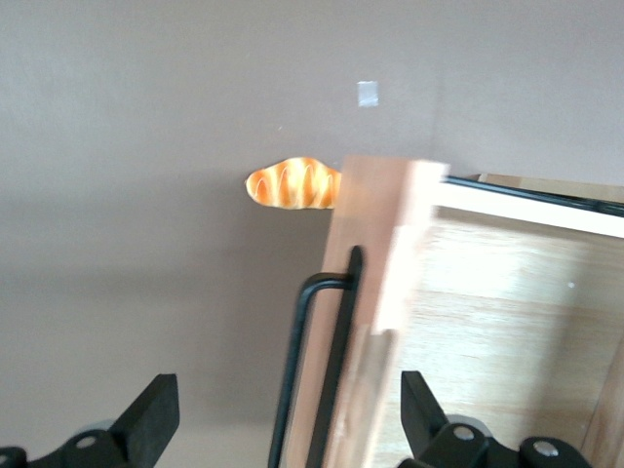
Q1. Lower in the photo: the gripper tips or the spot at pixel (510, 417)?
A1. the spot at pixel (510, 417)

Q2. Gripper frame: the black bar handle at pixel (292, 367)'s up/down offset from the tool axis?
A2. 1.7 inches down

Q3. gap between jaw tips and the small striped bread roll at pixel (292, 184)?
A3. 12.1 inches

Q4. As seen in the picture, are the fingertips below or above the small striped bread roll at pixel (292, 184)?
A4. below

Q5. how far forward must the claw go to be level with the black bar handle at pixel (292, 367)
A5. 3.0 inches

